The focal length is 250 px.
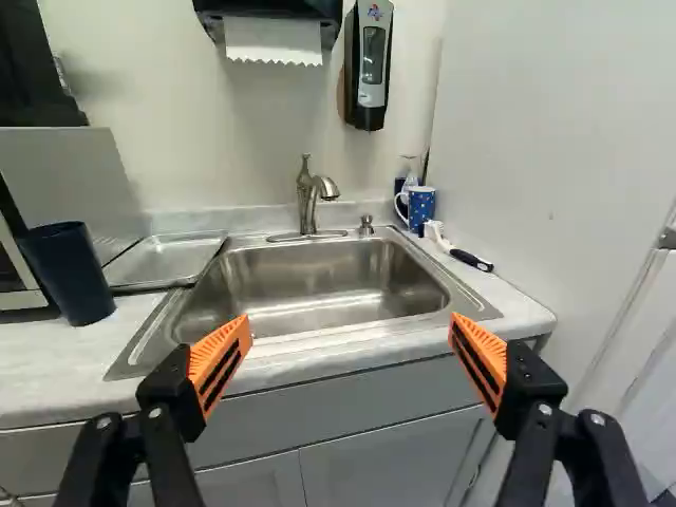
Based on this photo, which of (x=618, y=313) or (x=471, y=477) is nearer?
(x=618, y=313)

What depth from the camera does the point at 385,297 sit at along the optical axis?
30.85 inches

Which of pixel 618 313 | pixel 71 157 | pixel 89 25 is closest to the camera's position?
pixel 618 313

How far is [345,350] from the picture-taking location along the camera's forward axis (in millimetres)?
375

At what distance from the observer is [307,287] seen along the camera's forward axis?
0.776 metres

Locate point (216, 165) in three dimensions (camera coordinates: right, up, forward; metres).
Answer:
(-0.384, 0.296, 0.736)

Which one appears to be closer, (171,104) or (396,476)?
(396,476)

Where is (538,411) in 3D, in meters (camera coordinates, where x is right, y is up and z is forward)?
(0.079, -0.060, 0.102)

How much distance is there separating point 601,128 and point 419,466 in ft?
2.261

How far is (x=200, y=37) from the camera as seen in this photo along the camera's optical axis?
1.983ft

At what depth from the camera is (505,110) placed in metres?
0.496

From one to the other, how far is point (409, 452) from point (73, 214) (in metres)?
0.817

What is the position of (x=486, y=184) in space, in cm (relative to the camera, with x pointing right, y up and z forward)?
(32.1, 18.5, 56.9)

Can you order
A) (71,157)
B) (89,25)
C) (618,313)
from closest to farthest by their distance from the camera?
(618,313)
(71,157)
(89,25)

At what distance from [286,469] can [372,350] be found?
279 mm

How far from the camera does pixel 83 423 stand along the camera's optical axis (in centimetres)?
31.2

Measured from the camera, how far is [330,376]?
0.376m

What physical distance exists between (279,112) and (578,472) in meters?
0.859

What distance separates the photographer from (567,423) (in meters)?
0.102

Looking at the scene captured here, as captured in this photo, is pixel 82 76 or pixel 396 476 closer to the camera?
pixel 396 476

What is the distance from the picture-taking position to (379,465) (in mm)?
498

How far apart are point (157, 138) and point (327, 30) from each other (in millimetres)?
525

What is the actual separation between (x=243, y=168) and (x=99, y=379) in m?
0.618
